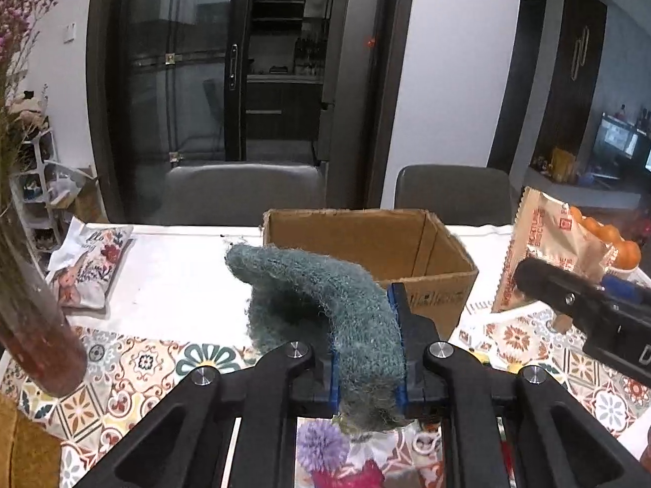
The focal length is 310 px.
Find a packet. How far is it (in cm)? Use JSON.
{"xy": [545, 254], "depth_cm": 13.9}
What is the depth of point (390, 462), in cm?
25.1
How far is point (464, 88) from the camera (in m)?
1.375
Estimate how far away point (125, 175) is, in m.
1.311
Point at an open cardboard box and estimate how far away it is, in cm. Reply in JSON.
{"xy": [371, 244], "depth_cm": 43.9}
